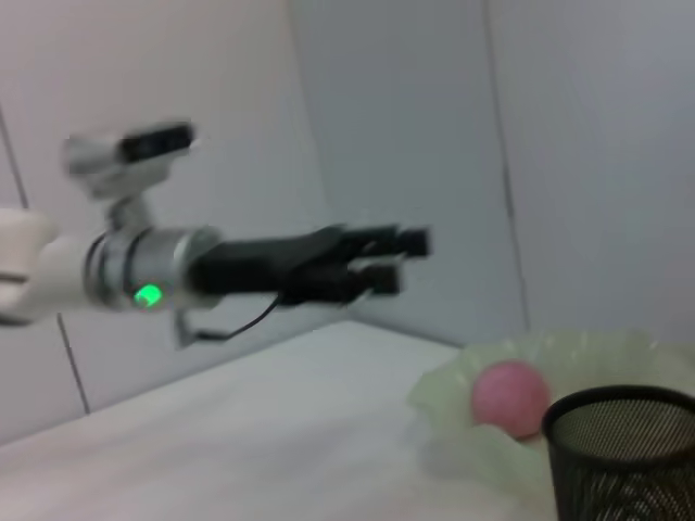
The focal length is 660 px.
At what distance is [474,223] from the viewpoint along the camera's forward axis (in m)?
0.706

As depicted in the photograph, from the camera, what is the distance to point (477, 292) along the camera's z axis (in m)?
0.735

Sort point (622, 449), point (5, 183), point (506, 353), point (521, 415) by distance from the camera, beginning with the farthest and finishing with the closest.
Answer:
point (5, 183) → point (506, 353) → point (521, 415) → point (622, 449)

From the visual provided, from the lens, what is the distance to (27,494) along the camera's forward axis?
24.97 inches

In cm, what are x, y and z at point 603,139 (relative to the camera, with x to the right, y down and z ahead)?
(20.3, -10.0, 54.1)

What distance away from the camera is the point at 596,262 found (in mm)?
579

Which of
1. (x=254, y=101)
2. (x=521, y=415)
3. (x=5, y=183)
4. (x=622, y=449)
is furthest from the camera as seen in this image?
(x=254, y=101)

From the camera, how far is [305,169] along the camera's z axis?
96.4 cm

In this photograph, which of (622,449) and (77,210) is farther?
(77,210)

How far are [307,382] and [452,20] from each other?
0.430 m

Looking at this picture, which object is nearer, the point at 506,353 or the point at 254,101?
the point at 506,353

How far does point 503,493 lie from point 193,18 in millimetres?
693

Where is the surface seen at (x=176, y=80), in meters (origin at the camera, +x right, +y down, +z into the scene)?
(-0.230, -0.234, 0.854)

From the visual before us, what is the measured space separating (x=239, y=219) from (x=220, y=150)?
0.320 ft

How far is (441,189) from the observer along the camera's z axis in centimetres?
73.9

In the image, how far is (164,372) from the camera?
87.8 centimetres

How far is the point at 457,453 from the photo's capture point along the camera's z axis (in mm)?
548

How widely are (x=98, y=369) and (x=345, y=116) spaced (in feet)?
1.490

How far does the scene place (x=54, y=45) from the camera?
0.775m

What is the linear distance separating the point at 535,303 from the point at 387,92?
0.308 meters

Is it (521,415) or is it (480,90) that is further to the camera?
(480,90)

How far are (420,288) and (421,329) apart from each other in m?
0.060

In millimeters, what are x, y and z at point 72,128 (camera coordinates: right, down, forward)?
(-337, -159, 791)
